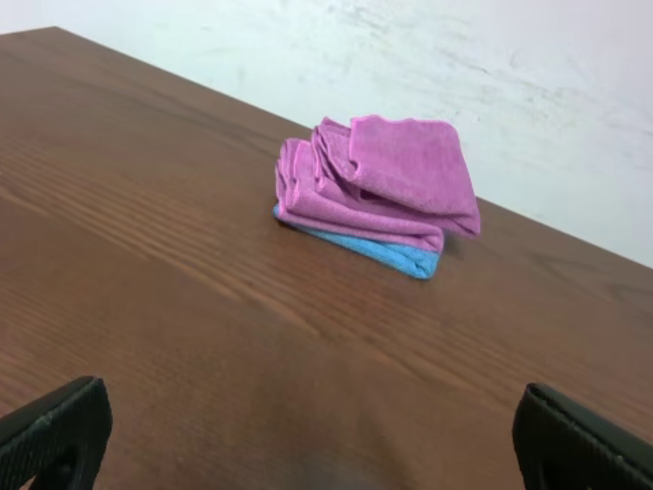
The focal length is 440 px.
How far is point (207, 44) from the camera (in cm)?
62.1
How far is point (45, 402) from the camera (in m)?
0.078
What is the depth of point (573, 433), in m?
0.075
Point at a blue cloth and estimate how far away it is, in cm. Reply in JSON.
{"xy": [412, 260], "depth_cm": 40.2}
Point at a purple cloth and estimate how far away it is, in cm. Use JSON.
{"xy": [392, 172], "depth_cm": 37.3}
